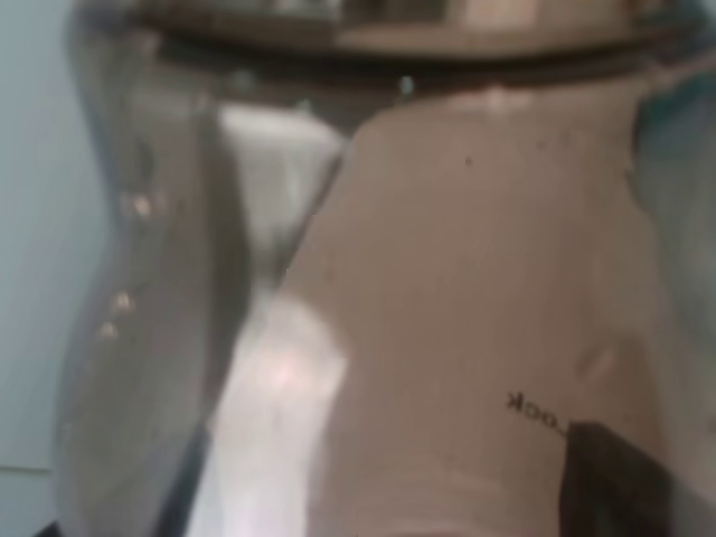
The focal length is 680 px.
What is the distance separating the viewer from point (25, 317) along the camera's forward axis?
1.306 feet

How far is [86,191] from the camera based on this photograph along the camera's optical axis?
385 millimetres

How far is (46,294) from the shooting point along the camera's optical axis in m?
0.400

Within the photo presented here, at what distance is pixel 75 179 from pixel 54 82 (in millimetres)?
55

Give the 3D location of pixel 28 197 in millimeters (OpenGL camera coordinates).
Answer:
(-177, 36, -371)

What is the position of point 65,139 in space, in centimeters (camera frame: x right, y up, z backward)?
(-15.6, 6.7, -36.8)

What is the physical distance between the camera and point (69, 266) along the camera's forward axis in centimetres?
40.1

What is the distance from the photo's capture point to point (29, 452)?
0.419 m

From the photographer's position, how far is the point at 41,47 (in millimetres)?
340

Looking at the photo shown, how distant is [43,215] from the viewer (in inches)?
14.93

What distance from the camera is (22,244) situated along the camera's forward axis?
0.380 metres

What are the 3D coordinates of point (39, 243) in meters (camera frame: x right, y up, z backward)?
(-0.178, 0.012, -0.385)

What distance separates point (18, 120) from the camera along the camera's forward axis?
13.77 inches
